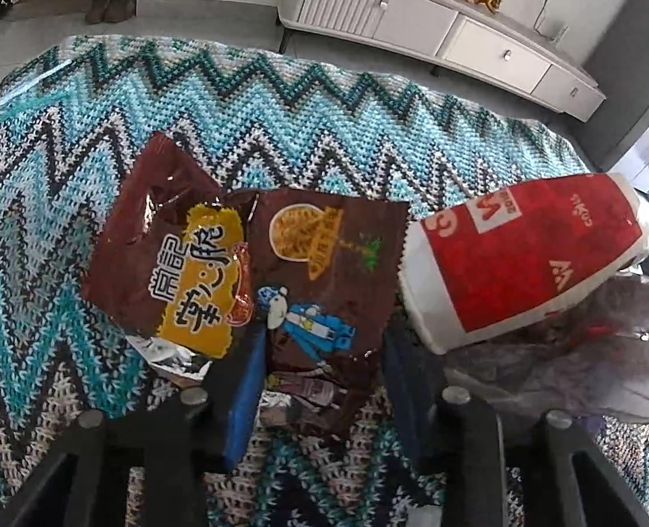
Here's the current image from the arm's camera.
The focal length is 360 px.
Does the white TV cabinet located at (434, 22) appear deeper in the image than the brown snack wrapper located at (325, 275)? yes
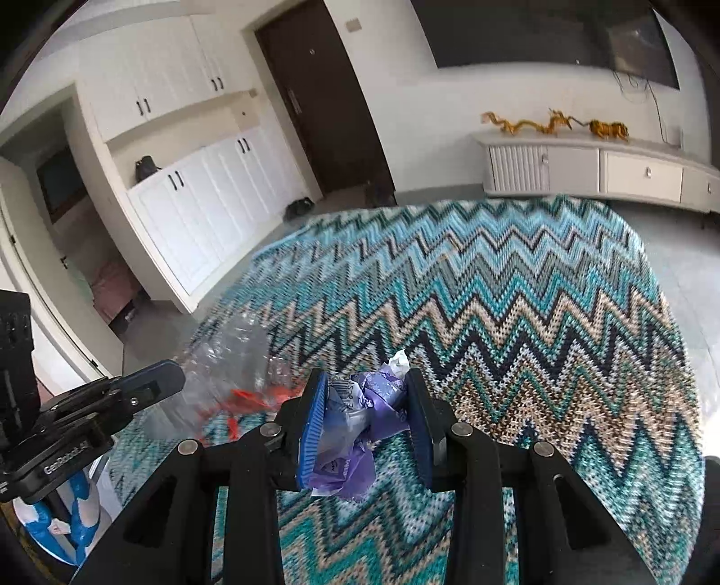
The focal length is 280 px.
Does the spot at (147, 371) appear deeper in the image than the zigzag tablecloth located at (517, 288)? no
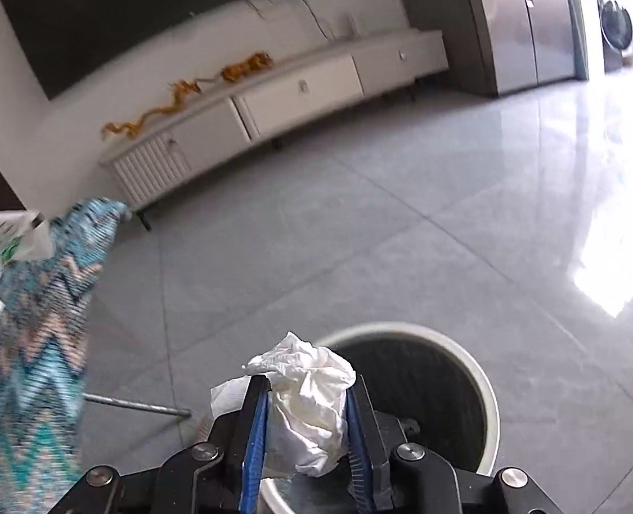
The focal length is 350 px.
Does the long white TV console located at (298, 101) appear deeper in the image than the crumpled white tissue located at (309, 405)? yes
